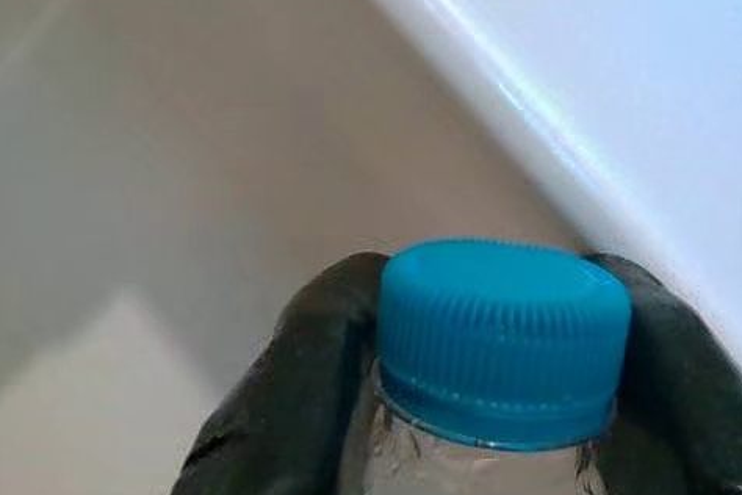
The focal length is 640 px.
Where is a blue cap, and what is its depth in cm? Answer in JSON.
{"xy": [503, 337], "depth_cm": 6.9}
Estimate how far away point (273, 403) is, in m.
0.065
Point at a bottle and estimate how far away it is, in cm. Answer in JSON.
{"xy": [471, 448], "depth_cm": 7.3}
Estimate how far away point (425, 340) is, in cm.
7.1
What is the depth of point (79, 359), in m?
0.191
